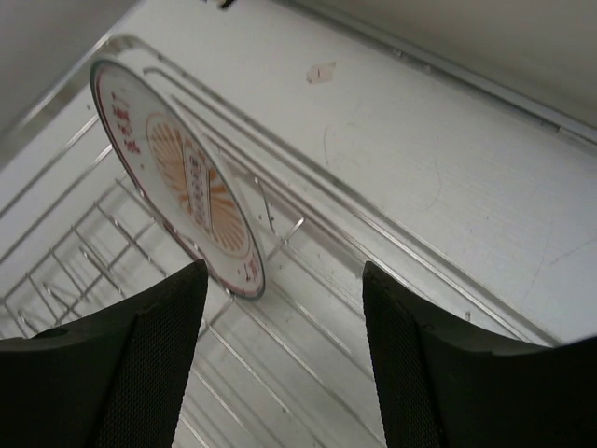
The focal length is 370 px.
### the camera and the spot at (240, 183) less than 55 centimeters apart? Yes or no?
yes

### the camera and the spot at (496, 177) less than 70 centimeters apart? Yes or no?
yes

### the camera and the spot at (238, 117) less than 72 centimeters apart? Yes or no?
yes

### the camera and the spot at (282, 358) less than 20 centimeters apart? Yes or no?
no

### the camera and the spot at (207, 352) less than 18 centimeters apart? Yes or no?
no

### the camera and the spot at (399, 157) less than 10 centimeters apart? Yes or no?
no

